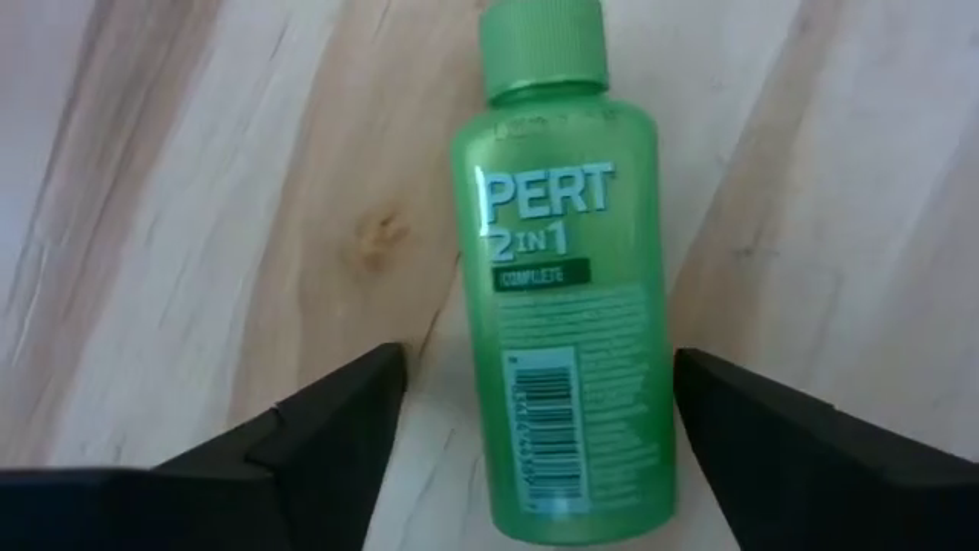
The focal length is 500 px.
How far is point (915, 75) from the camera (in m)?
0.102
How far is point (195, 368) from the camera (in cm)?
10.2
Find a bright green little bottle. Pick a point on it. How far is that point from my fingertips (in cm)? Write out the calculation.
Where the fingertips would meet: at (539, 368), depth ≈ 11.0 cm
Bright green little bottle: at (556, 169), depth ≈ 7.5 cm
Ahead = object depth - fingertip depth = 7.5 - 11.0 = -3.5 cm
Right of the fingertips ≈ -0.1 cm
Down from the fingertips ≈ -3.6 cm
Straight-line distance = √(ahead² + right² + down²) = √((-3.5)² + (-0.1)² + (-3.6)²) = 5.0 cm
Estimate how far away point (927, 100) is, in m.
0.103
